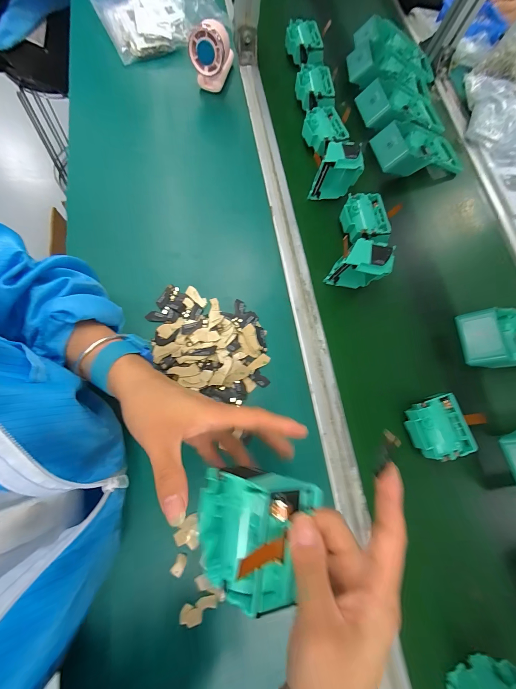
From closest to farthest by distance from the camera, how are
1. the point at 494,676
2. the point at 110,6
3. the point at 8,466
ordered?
the point at 8,466, the point at 494,676, the point at 110,6

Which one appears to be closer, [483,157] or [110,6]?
[110,6]

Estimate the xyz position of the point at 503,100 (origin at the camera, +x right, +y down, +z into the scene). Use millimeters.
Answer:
(506, -502, 577)

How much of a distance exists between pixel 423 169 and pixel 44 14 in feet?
2.873

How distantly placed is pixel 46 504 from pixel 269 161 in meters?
0.540

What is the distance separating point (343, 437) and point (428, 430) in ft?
0.344

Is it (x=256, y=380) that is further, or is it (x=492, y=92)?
(x=492, y=92)

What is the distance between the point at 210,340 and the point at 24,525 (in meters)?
0.236

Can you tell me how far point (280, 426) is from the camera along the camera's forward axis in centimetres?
23.1

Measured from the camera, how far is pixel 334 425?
36.6 centimetres

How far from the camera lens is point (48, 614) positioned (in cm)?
17.3

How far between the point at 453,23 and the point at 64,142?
137.6 cm

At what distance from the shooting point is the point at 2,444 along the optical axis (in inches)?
5.60

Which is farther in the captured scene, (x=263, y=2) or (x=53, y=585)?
(x=263, y=2)

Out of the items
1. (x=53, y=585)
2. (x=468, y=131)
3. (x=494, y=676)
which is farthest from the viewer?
(x=468, y=131)

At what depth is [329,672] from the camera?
0.468 feet

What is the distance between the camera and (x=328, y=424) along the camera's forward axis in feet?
1.197

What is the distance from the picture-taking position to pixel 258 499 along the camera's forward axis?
18.7 cm

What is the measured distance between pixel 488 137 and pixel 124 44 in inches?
28.47

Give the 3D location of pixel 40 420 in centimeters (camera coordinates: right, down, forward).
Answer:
(-15.7, 5.5, 20.2)

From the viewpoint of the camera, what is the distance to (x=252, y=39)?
0.537 metres

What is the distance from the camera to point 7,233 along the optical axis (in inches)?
10.78

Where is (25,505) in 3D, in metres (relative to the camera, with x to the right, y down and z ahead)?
(-0.149, 0.103, 0.179)
